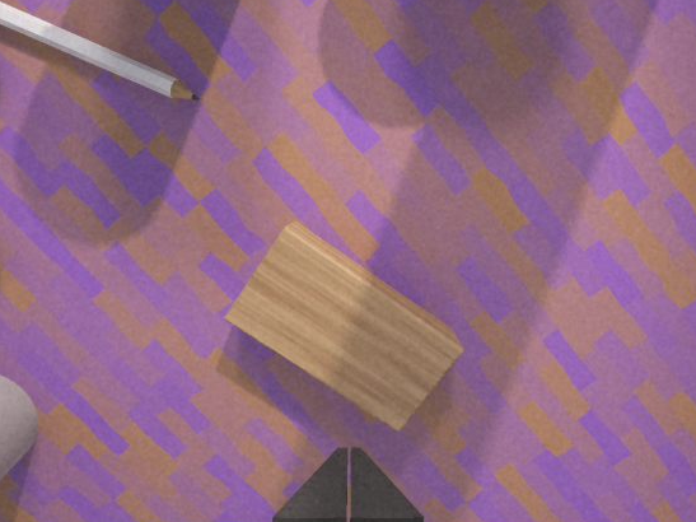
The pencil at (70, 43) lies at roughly 20.7 cm from the camera.
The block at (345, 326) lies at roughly 20.1 cm from the camera.
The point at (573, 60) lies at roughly 20.8 cm from the camera.
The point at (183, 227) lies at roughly 22.9 cm from the camera.
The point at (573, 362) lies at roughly 23.4 cm from the camera.
